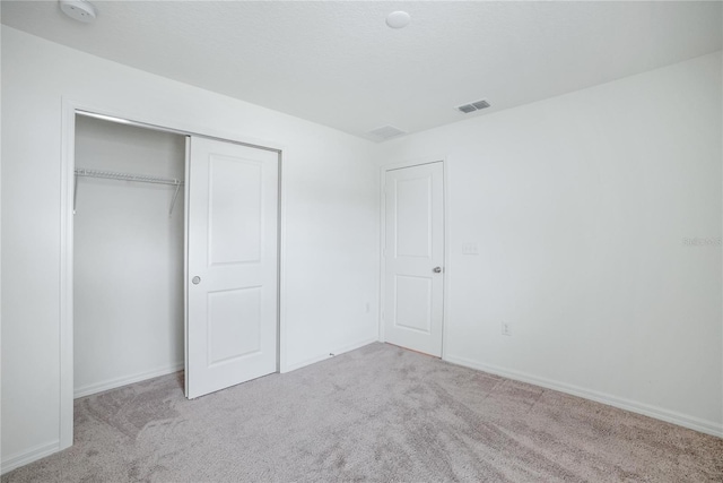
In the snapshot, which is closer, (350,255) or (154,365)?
(154,365)

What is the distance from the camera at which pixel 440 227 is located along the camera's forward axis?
11.6 feet

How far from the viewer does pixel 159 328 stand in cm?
312

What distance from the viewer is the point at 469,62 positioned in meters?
2.25

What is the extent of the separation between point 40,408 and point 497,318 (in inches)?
132

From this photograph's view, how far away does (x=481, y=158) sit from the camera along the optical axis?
3234 millimetres

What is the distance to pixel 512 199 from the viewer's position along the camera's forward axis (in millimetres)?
3033

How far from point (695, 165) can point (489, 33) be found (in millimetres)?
1649

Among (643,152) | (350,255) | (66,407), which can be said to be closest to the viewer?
(66,407)

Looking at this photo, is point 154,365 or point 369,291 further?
point 369,291

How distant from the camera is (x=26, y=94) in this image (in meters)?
1.91

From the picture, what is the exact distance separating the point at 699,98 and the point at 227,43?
3055mm

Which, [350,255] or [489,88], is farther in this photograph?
[350,255]

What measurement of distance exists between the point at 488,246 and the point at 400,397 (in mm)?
1581

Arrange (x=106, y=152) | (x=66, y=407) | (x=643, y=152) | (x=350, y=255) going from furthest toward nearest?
(x=350, y=255) > (x=106, y=152) > (x=643, y=152) > (x=66, y=407)

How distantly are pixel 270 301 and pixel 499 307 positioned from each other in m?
2.14

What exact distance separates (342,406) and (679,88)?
3.23 metres

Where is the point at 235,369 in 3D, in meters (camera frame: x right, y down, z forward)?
(-1.08, 1.10, 2.88)

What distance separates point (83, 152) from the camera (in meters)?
2.74

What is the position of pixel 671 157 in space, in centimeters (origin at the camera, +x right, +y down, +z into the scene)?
(213, -57, 230)

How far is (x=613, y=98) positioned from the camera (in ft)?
8.26

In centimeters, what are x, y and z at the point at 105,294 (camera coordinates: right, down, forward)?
(-216, 45, 283)

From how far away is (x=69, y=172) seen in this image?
2.05 meters
